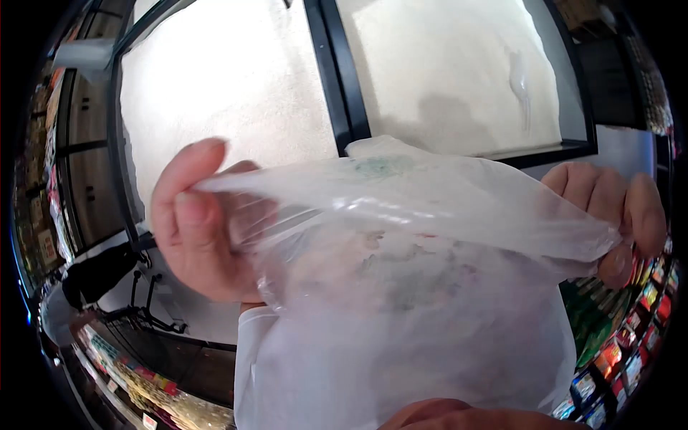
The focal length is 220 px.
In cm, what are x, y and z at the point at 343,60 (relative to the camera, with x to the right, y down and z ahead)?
(-1.3, -26.8, 33.4)

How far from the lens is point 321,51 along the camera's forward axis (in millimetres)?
329

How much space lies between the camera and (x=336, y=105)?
0.36 meters

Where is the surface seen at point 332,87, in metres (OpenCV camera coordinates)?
(-0.032, -0.217, 0.349)

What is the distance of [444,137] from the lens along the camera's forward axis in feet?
1.63

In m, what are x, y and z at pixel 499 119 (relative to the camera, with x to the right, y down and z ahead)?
(0.411, -0.249, 0.476)

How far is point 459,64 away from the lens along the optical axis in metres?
0.46

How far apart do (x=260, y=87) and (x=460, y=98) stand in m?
0.51

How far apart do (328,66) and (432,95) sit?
0.28m

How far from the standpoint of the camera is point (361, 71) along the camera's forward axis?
1.538 ft

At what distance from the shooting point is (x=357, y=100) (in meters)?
0.36

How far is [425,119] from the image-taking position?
19.07 inches

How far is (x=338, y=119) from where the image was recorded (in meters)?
0.37

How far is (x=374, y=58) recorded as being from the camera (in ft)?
1.50
